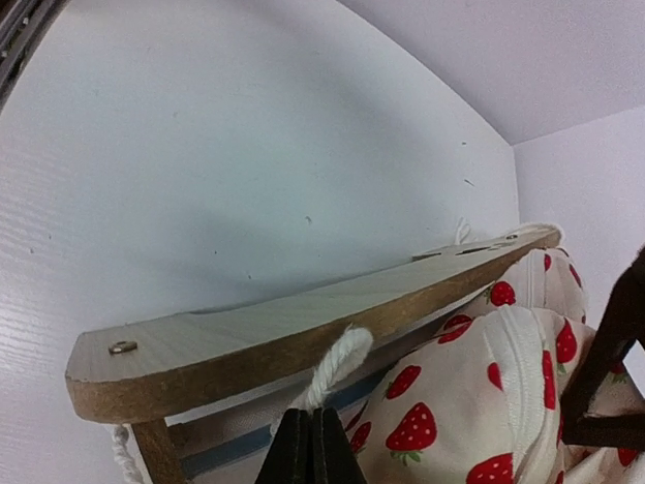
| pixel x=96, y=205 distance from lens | 20.1 cm |
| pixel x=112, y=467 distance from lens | 17.5 cm |
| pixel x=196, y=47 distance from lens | 25.8 cm |
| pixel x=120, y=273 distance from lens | 20.5 cm |
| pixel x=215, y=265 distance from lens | 24.7 cm |
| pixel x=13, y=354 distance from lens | 15.3 cm |
